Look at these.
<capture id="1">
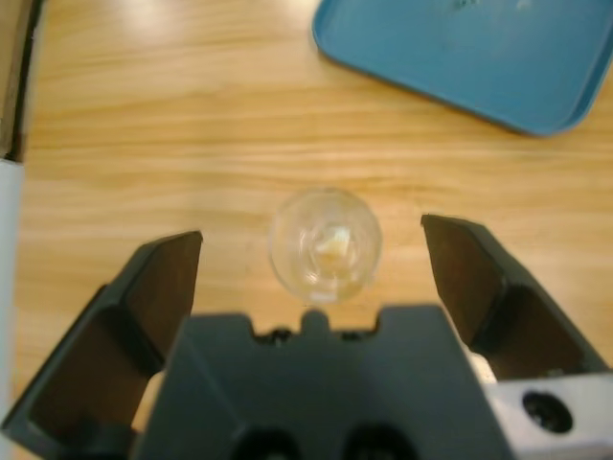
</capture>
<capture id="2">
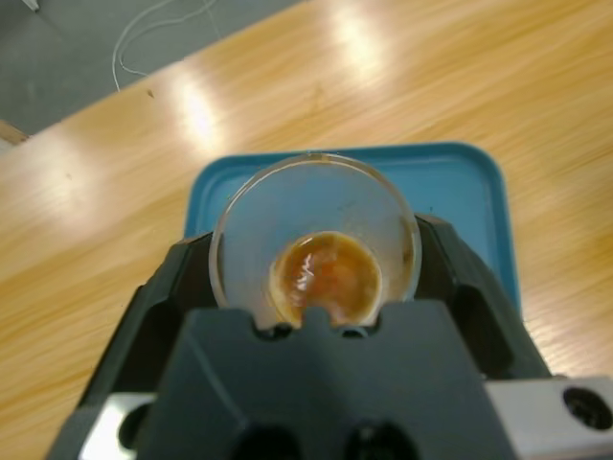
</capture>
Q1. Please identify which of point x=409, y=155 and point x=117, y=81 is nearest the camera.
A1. Point x=409, y=155.

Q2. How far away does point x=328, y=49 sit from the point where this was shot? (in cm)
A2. 26.7 centimeters.

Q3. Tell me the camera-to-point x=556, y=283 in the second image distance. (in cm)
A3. 18.6 centimeters.

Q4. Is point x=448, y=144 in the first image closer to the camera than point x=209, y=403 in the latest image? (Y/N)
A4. N.

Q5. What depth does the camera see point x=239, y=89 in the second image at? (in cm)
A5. 27.3 centimeters.

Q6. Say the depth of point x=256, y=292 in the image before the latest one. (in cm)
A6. 27.2 centimeters.

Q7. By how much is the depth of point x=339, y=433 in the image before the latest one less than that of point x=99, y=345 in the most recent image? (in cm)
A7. 19.2 centimeters.

